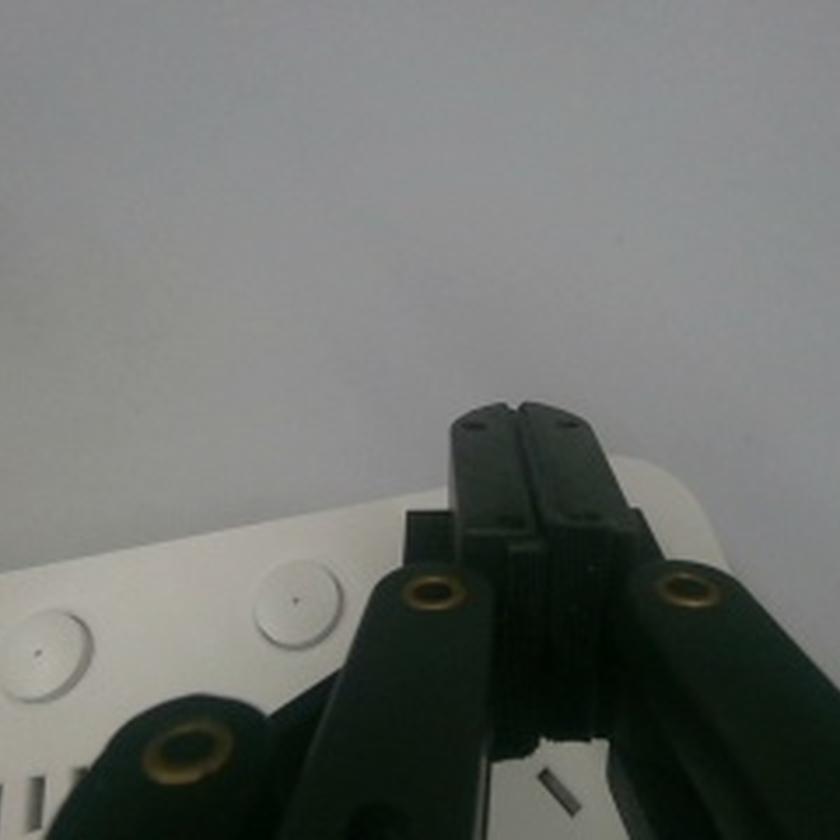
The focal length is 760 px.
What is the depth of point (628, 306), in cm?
20.2
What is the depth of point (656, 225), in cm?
21.6
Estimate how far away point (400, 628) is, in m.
0.06
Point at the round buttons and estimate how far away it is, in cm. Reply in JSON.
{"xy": [295, 603], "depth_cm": 12.8}
